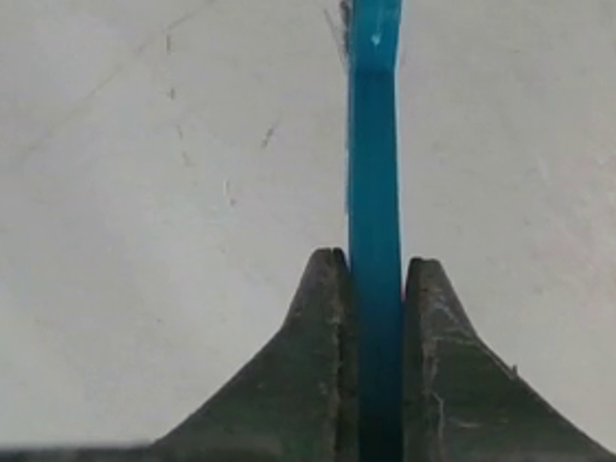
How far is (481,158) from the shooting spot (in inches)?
12.74

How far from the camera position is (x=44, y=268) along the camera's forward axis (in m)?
0.41

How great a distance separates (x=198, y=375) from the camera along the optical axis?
41.7 centimetres

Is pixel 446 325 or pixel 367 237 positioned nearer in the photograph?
pixel 446 325

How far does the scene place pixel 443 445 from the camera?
76mm

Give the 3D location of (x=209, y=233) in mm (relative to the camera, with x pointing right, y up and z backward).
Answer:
(-37, 0, -374)

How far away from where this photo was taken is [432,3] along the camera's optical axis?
29.8 centimetres

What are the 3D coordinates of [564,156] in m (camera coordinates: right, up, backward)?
(0.088, 0.025, -0.314)

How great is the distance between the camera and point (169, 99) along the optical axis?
0.35m

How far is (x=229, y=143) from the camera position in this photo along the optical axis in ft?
1.14

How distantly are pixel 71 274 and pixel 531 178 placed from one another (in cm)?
19.7

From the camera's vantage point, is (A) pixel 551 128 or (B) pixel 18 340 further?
(B) pixel 18 340

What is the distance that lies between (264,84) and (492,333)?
0.425ft

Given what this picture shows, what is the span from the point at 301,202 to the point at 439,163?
0.06 meters

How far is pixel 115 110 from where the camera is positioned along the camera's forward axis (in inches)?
13.97

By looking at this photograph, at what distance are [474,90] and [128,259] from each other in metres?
0.16

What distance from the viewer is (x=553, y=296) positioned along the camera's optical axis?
1.133ft

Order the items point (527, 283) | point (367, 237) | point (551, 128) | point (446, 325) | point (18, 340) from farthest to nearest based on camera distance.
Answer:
1. point (18, 340)
2. point (527, 283)
3. point (551, 128)
4. point (367, 237)
5. point (446, 325)

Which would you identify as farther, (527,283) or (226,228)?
(226,228)

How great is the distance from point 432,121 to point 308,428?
249 mm

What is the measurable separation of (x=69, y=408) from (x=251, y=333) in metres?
0.11

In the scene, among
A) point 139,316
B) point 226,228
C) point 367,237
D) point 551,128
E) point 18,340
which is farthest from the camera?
point 18,340

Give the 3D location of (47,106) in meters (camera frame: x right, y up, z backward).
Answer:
(-0.097, 0.048, -0.362)
